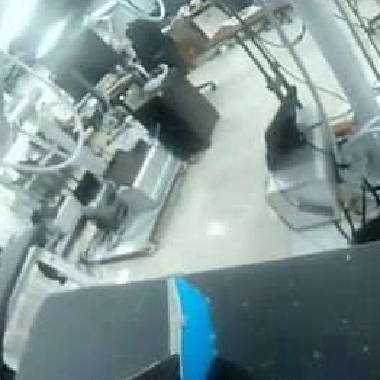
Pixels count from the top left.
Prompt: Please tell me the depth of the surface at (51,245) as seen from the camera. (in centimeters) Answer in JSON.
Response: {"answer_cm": 313.5}

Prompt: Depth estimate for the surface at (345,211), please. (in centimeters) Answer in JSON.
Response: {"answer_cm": 90.6}

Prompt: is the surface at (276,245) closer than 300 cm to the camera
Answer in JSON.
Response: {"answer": true}

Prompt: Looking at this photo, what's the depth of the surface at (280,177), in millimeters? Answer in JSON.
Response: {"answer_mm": 963}

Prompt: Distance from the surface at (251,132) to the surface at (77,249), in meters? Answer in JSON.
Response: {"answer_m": 1.920}

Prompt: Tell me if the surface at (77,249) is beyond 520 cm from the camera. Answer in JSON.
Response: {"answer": false}

